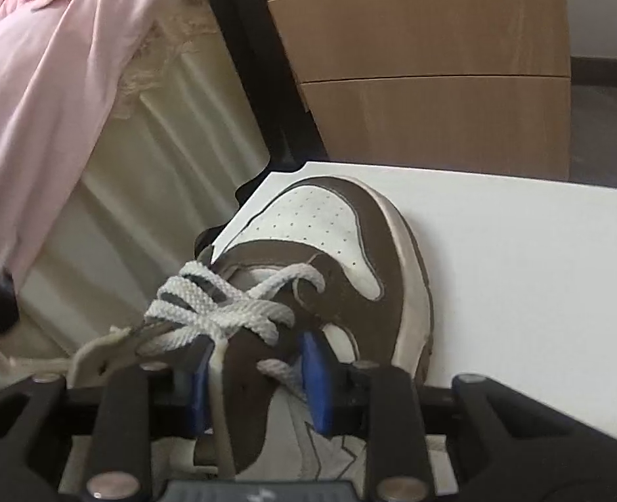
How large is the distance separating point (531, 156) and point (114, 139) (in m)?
0.575

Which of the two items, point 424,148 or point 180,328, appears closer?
point 180,328

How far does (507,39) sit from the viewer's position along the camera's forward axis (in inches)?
20.96

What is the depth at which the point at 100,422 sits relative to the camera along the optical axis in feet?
0.229

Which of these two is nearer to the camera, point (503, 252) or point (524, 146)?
point (503, 252)

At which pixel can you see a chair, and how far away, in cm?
(566, 279), 23.3 cm

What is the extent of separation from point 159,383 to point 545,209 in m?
0.251

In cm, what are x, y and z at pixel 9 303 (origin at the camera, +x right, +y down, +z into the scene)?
(-9.8, 1.8, 14.0)

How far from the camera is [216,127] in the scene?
730 millimetres

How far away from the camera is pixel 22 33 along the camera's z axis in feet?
1.553

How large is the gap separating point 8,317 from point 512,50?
60.1 centimetres

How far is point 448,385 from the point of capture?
219 mm

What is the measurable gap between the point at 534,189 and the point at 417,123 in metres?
0.441

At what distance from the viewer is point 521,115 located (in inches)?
24.00

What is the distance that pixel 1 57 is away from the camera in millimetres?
450

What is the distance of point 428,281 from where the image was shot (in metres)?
0.244

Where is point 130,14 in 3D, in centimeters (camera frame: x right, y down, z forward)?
(-22.9, -31.2, 56.1)

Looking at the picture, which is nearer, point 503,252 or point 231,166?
point 503,252
